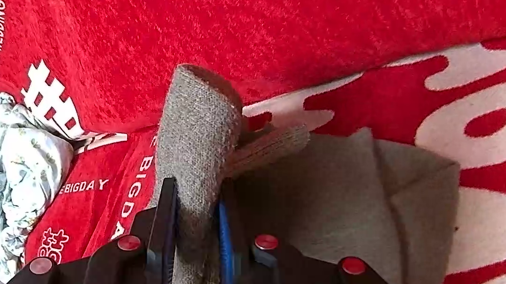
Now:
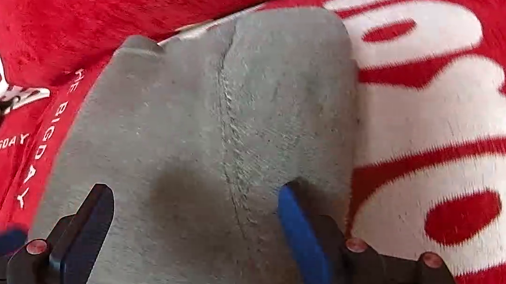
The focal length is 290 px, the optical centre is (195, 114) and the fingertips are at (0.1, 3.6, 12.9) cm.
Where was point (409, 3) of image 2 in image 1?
out of view
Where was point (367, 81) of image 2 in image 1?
[466, 185]
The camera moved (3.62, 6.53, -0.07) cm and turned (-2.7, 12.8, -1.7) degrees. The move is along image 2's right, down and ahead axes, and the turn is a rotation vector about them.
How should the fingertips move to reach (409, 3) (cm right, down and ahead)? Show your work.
In image 1: out of view, so can't triangulate
Depth ≈ 16.9 cm
Right of the camera ≈ 16.9 cm
Down from the camera ≈ -8.8 cm
Offset = (right, down, depth) − fingertips = (16.9, -8.8, 16.9) − (0.1, 3.6, 12.9) = (16.8, -12.4, 4.0) cm
If I closed now, would that point be between the fingertips? no
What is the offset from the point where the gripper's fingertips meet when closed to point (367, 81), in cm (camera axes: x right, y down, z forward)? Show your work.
In image 1: (466, 185)
Lens distortion: too large to triangulate
Depth ≈ 15.8 cm
Right of the camera ≈ 10.8 cm
Down from the camera ≈ -2.1 cm
Offset = (right, down, depth) − fingertips = (10.8, -2.1, 15.8) − (0.1, 3.6, 12.9) = (10.7, -5.7, 2.9) cm
If I closed now, would that point be between the fingertips? no
